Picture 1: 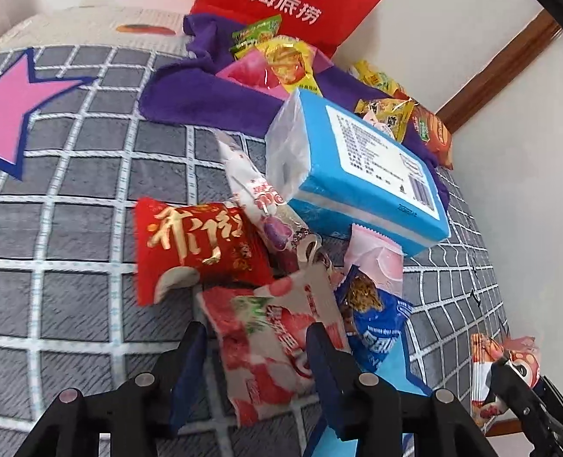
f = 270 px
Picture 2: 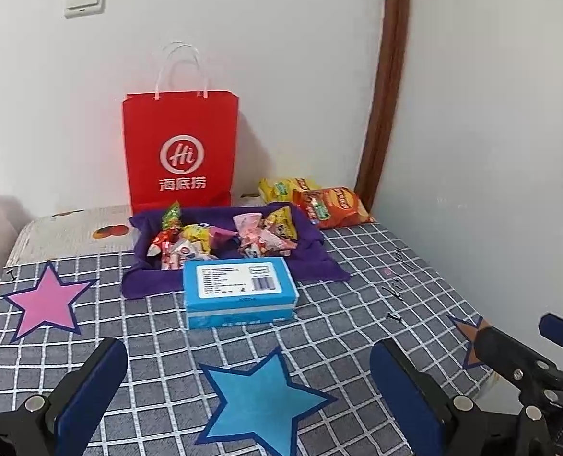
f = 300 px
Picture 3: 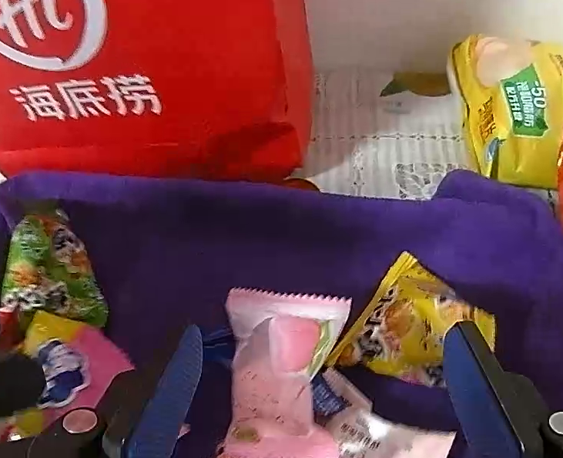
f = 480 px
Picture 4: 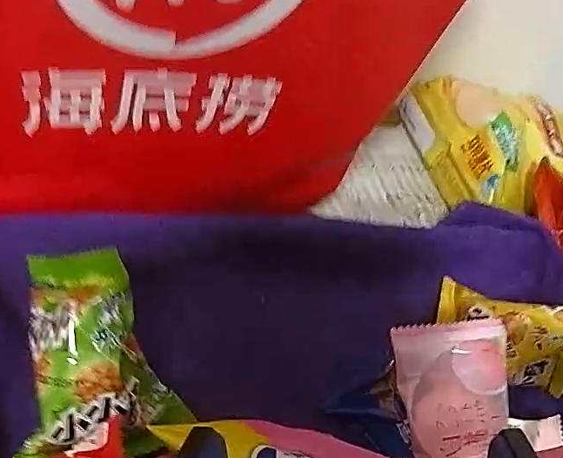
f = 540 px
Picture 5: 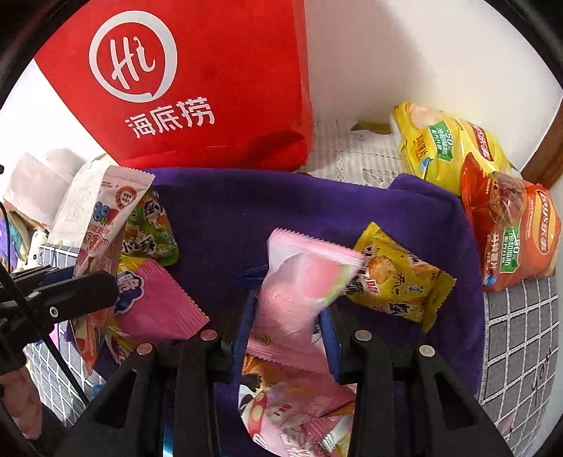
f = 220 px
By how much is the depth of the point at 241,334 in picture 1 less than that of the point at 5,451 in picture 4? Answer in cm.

5.7 cm

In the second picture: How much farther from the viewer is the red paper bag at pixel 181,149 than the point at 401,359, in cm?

44.9 cm

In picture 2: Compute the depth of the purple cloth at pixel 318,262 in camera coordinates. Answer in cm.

51.3 cm

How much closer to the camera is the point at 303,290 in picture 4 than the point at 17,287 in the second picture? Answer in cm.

9.6 cm

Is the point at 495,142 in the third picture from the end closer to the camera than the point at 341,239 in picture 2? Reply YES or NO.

YES

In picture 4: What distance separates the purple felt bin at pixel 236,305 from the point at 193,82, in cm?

10.6 cm

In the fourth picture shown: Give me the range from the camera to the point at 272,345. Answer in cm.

24.0 cm

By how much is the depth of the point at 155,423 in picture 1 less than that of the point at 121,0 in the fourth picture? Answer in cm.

9.5 cm

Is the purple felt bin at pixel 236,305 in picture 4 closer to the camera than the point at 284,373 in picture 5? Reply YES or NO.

NO

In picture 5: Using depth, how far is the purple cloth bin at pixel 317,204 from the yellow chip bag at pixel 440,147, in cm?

13.1 cm

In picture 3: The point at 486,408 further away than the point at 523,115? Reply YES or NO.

NO

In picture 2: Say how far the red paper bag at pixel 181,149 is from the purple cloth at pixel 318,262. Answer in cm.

33.9 cm

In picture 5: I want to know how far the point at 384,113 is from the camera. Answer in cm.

22.8 cm

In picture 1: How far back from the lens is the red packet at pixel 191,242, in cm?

11.5 cm

